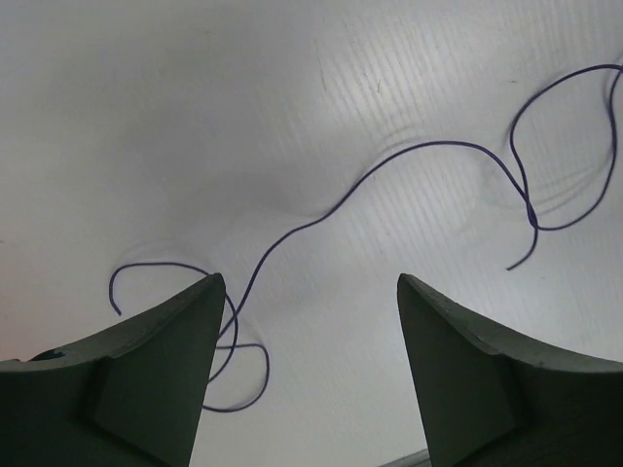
From the camera, how far is the point at (x=158, y=208)?
approximately 21.1 cm
What's the z-distance of the point at (x=284, y=335) from the camera?
approximately 24.3 cm
Give an estimate of the distance between the point at (x=464, y=396) and the point at (x=572, y=222).
approximately 18.3 cm
Any idea how far the point at (x=111, y=59) is from the point at (x=284, y=335)?
approximately 18.2 cm
